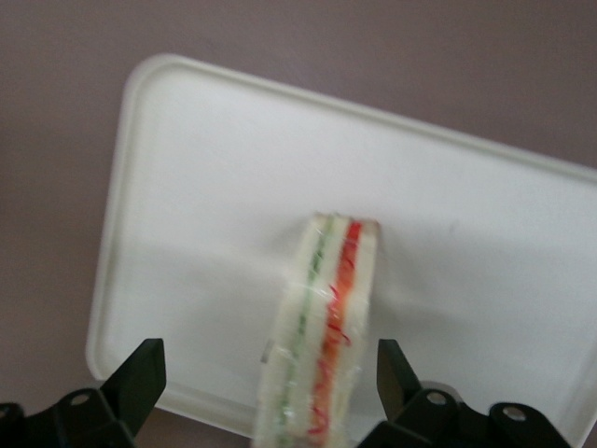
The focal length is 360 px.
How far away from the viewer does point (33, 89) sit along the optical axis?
0.265 meters

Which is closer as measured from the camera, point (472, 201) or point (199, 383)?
point (472, 201)

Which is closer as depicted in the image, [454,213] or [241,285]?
[454,213]

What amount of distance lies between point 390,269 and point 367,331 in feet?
0.169

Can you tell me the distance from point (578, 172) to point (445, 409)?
21.1cm

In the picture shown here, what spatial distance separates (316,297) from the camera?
8.13 inches

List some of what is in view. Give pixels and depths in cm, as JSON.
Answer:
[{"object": "cream tray", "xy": [214, 186], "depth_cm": 26.1}, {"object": "sandwich", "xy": [326, 317], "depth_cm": 20.5}]

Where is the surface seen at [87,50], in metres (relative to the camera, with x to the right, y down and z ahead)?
(-0.152, -0.126, 0.255)

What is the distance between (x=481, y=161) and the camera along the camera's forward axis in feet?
0.779

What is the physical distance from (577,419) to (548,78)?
0.791 feet

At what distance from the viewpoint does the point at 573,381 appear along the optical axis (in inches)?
10.23

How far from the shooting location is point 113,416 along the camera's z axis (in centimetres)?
9.9

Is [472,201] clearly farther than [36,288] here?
No

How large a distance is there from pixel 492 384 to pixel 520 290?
0.246 feet

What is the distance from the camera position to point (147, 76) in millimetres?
251

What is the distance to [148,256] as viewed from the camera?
0.278 meters

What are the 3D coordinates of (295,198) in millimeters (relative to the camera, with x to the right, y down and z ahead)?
(-4, -22, 256)

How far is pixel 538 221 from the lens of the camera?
241 millimetres
